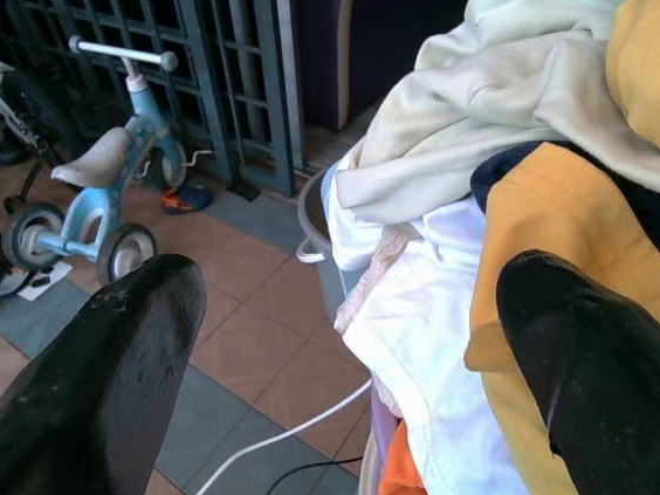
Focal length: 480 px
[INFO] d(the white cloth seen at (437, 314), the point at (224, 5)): 108 cm
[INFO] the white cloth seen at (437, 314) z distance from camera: 23 cm
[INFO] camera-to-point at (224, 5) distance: 108 cm
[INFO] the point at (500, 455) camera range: 20 cm
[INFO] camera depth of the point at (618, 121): 16 cm
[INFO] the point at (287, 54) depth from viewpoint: 112 cm
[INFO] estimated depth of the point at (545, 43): 22 cm
